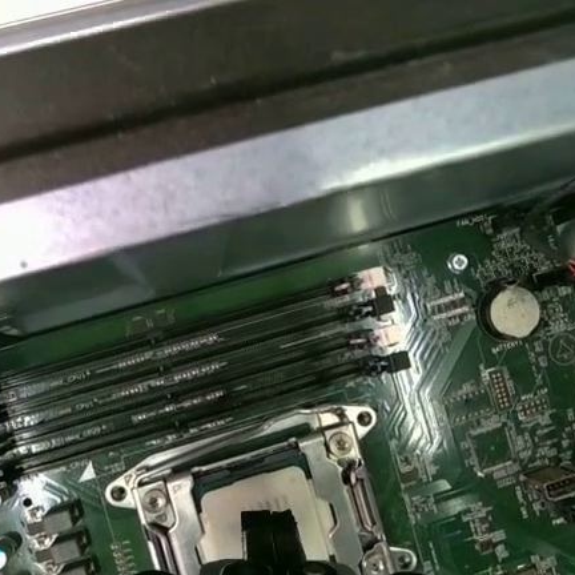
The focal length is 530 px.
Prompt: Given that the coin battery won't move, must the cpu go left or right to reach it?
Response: Right.

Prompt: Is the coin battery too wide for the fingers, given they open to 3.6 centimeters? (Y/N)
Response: N.

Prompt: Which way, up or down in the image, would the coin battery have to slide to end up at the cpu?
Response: Down.

